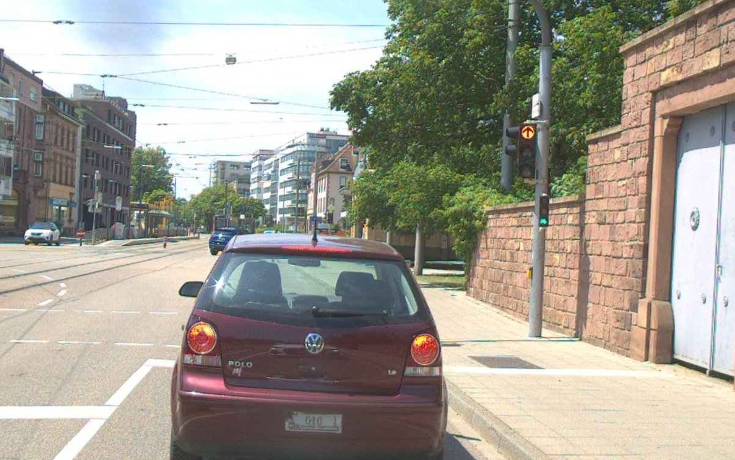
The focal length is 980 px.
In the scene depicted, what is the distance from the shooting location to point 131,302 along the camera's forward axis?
1935 cm

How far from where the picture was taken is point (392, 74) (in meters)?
27.0

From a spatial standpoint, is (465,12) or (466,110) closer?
(465,12)

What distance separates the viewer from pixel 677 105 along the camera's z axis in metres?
12.0

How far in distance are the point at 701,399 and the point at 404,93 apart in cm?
1795

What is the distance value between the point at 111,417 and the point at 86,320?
7822 millimetres

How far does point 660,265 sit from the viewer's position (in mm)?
12362

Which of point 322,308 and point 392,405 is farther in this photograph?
point 322,308

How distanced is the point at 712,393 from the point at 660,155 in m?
3.74

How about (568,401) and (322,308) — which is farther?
(568,401)

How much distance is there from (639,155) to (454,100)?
15239 millimetres

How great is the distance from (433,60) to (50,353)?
56.1 ft

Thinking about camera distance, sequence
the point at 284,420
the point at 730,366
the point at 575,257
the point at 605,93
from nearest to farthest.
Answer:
1. the point at 284,420
2. the point at 730,366
3. the point at 575,257
4. the point at 605,93

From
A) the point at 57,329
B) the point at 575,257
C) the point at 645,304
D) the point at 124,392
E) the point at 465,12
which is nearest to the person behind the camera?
the point at 124,392

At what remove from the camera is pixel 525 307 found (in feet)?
60.9

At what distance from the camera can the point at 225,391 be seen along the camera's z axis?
527 centimetres

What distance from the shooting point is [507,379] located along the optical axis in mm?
10264

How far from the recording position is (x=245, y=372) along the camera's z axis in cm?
538

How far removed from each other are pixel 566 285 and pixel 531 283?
7.41 feet

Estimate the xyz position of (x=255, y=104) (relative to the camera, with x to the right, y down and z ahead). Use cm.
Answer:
(-669, -715, 5830)

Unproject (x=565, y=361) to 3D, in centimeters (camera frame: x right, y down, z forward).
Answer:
(237, 150, 1197)

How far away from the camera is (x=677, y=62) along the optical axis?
1190 centimetres

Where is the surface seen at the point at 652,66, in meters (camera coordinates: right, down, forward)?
(3.59, -1.96, 12.71)
